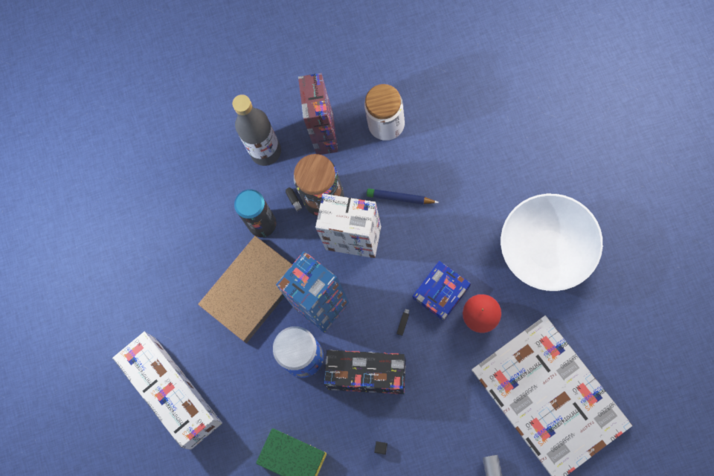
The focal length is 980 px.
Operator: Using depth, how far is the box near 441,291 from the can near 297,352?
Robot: Roughly 28cm
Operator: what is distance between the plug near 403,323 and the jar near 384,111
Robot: Roughly 38cm
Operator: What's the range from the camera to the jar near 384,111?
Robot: Roughly 174cm
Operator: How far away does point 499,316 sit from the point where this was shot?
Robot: Roughly 170cm
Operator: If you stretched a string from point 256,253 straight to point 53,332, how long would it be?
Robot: Roughly 40cm
